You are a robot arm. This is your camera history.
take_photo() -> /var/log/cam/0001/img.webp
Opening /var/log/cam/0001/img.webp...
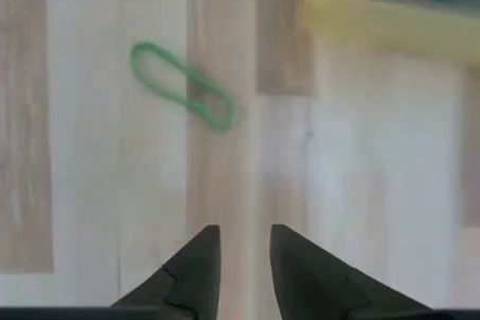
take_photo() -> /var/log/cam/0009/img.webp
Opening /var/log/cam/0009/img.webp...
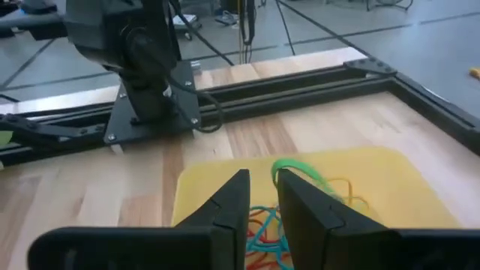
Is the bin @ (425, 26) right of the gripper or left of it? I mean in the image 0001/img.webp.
right
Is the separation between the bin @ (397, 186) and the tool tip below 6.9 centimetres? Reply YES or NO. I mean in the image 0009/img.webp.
NO
